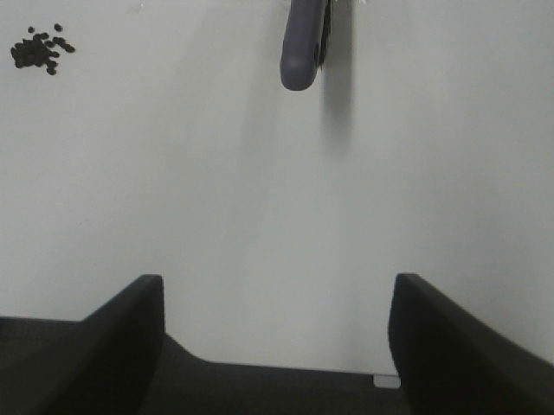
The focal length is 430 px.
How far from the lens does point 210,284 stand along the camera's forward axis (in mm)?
373

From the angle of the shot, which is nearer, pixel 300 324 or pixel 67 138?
pixel 300 324

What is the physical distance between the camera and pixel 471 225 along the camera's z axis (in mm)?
387

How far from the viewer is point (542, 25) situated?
0.487 meters

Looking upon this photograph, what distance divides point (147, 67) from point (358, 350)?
14.30 inches

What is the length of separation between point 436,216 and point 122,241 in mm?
284

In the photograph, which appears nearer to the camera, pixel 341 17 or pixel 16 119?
pixel 16 119

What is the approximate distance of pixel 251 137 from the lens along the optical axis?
436 millimetres

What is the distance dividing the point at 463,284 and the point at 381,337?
8.4cm

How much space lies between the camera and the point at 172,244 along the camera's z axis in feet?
1.280

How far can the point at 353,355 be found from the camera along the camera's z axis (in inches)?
13.56

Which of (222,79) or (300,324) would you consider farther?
(222,79)

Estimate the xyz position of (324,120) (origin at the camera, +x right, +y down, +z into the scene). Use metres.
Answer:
(0.048, -0.074, 0.442)

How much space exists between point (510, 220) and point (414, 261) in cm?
9.6

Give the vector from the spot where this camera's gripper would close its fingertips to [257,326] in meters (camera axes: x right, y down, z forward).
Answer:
(-0.016, 0.079, 0.236)

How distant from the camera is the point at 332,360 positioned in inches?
13.54

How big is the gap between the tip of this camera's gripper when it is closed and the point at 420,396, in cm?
4.1

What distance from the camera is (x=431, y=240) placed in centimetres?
38.2

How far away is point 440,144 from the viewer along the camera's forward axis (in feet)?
1.392

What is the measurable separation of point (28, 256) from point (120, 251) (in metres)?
0.083

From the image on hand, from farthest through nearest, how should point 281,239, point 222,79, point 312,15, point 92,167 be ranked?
1. point 222,79
2. point 92,167
3. point 281,239
4. point 312,15

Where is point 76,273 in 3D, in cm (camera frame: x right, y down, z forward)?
(-17.5, 7.1, 38.2)

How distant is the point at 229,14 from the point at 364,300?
361 mm

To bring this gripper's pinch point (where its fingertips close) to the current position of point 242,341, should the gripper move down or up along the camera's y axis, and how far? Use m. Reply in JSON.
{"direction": "down", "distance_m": 0.090}

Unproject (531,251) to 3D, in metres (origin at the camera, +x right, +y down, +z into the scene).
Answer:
(0.218, 0.050, 0.375)

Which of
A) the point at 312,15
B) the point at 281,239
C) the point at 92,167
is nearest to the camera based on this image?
the point at 312,15

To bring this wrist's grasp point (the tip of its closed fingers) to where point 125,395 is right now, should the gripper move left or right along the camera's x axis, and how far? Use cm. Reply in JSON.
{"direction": "left", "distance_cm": 3.3}
